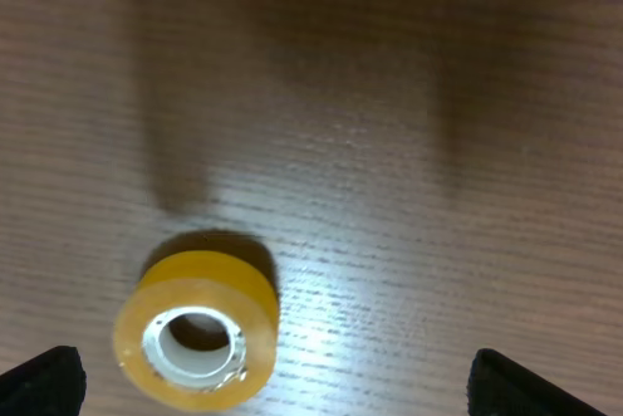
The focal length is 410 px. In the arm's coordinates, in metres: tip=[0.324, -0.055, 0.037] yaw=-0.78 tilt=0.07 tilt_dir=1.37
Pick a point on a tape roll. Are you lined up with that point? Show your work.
Tape roll: at (200, 283)
Spot straight below the gripper: (271, 286)
Offset right in the picture ~ -0.021 m
Offset up in the picture ~ 0.004 m
Picture right, in the arm's axes = (cos(yaw), sin(yaw)) = (cos(-0.78), sin(-0.78)) = (0.711, -0.703)
Picture up, in the arm's axes = (-sin(yaw), cos(yaw)) = (0.703, 0.711)
Move = offset right * picture right + offset up * picture up = -0.021 * (0.711, -0.703) + 0.004 * (0.703, 0.711) = (-0.012, 0.018) m
Goal = tip + move = (0.324, -0.055) + (-0.012, 0.018) = (0.312, -0.037) m
Length of the move = sqrt((-0.012)**2 + 0.018**2) = 0.022 m
Lined up (within 0.02 m)? 0.022 >= 0.02, so no
